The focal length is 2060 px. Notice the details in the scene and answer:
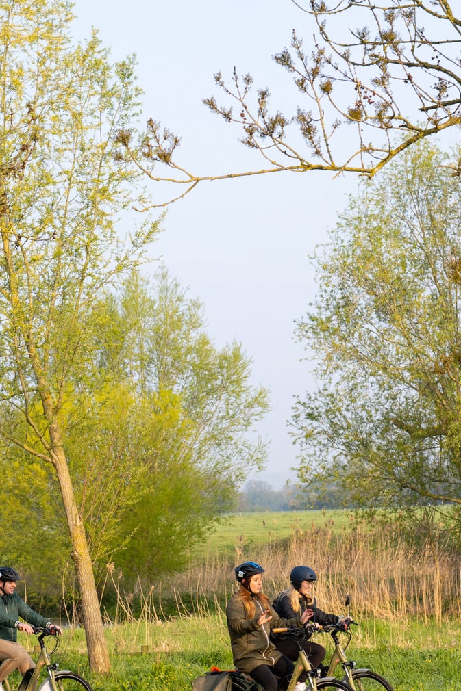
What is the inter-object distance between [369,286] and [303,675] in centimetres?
3027

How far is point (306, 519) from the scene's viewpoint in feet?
224

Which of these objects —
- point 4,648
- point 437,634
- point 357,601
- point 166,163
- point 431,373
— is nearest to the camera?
point 166,163

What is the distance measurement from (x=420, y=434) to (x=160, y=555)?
15386 millimetres

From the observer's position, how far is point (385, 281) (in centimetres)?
4759

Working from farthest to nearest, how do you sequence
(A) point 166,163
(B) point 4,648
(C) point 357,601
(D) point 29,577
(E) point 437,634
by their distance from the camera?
1. (D) point 29,577
2. (C) point 357,601
3. (E) point 437,634
4. (B) point 4,648
5. (A) point 166,163

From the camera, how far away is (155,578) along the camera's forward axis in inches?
2412

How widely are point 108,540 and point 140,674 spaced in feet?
71.3

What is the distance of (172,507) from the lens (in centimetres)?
6138

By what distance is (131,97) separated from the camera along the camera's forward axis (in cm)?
2888

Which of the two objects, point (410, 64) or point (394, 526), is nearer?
point (410, 64)

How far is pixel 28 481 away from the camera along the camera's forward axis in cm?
4916

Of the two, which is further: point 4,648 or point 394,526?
point 394,526

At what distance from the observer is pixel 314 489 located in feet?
165

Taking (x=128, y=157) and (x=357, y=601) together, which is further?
(x=357, y=601)

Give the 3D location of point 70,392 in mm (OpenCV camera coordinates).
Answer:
(-2328, 684, 29986)

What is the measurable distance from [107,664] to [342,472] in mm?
22356

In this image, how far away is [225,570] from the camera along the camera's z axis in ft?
199

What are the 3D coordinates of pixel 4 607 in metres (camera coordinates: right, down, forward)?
(-2.32, 2.70, 21.06)

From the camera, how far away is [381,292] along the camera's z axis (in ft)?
157

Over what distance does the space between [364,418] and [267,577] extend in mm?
4585

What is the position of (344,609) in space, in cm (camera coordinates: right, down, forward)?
(201, 465, 3596)

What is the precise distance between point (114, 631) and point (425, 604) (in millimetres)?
7785
